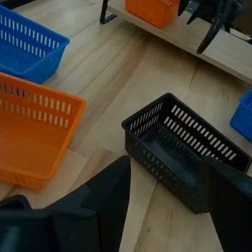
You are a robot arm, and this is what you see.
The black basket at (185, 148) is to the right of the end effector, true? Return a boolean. true
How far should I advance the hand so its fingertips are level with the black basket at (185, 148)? approx. 232 millimeters
